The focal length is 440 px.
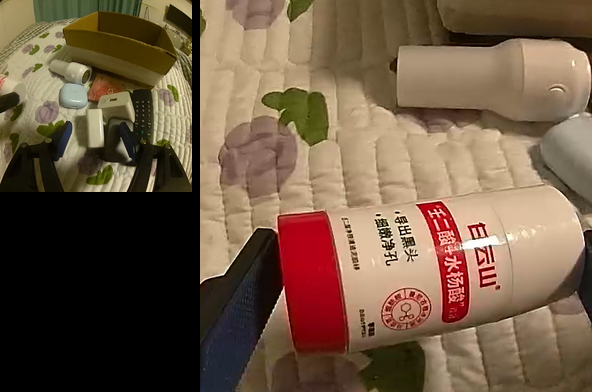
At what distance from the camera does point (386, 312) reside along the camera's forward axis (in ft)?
0.308

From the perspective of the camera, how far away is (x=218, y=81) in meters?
0.221

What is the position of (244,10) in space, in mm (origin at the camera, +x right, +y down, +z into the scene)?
(-97, -112, 247)

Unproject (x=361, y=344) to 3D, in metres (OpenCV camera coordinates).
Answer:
(-0.008, 0.034, 0.096)

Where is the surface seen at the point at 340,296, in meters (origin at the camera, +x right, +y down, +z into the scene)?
(-0.012, 0.021, 0.091)

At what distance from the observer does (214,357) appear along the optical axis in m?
0.074

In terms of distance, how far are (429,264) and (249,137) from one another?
14.0 centimetres

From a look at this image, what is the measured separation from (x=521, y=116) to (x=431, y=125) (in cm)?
4.6

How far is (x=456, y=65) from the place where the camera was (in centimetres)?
20.6

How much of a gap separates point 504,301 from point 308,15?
220 mm

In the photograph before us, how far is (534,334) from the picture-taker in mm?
161

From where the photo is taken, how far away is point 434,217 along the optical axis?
102 mm

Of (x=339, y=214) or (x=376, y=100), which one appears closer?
(x=339, y=214)

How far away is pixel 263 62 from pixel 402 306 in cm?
18.7

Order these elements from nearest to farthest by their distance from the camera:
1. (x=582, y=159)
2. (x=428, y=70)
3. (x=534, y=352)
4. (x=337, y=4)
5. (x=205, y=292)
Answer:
(x=205, y=292)
(x=534, y=352)
(x=582, y=159)
(x=428, y=70)
(x=337, y=4)

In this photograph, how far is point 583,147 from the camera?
188 millimetres

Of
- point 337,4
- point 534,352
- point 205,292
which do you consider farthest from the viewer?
point 337,4

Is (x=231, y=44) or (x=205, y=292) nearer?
(x=205, y=292)

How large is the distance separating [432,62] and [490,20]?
4.6 cm

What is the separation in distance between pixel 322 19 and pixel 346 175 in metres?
0.119

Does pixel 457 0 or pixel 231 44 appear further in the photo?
pixel 231 44

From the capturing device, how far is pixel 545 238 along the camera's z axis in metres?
0.103

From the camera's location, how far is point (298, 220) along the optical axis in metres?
0.099
